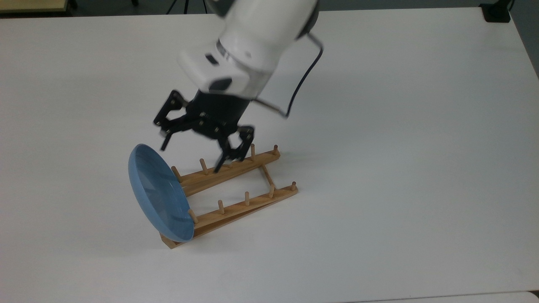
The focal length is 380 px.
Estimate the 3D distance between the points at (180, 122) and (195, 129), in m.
0.024
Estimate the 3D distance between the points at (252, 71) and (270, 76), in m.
0.035
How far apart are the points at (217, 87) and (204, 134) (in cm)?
12.6
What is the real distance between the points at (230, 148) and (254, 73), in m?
0.168
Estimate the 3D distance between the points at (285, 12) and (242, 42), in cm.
6.5
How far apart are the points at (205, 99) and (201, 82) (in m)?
0.073
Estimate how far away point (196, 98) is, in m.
0.540
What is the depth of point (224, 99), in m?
0.513
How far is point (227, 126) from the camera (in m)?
0.570
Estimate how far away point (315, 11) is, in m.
0.557
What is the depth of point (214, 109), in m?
0.524
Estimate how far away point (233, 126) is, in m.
0.570
